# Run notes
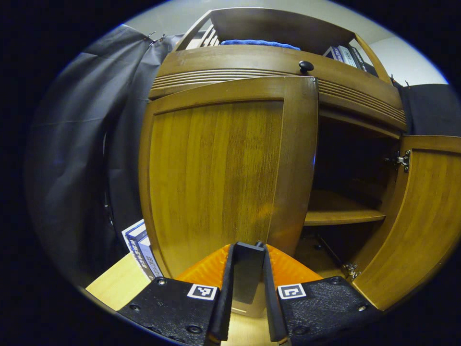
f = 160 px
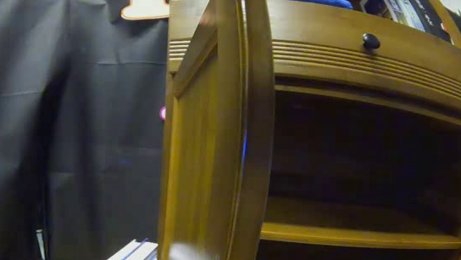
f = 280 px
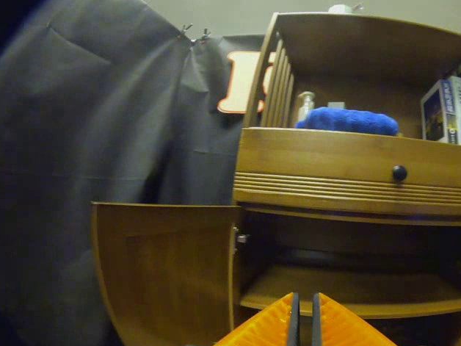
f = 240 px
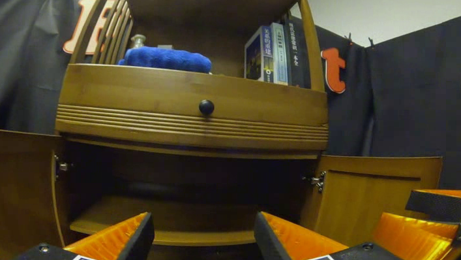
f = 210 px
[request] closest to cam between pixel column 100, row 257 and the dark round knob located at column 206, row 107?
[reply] Pixel column 100, row 257 is nearer the lens.
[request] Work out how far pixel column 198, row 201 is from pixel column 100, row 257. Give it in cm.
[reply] It's about 52.5 centimetres.
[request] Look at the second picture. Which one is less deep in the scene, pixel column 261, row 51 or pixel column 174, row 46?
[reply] Should be pixel column 261, row 51.
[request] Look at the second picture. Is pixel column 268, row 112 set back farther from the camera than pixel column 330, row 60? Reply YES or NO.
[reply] NO
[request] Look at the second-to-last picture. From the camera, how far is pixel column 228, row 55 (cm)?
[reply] 84.3 centimetres or so.
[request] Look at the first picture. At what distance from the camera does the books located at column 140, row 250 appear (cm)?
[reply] Estimated at 15.1 centimetres.
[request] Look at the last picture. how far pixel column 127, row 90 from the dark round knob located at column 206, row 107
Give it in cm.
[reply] Somewhere around 11.7 centimetres.
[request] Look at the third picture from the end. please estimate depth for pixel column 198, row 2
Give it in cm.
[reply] The camera is 21.4 centimetres from pixel column 198, row 2.
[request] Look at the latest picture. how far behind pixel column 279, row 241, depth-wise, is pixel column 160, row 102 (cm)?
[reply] About 16.7 centimetres further away.
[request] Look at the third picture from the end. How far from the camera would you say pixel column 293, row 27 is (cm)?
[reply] About 20.7 centimetres.
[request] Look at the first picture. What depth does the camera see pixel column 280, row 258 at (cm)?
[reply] Estimated at 9.6 centimetres.
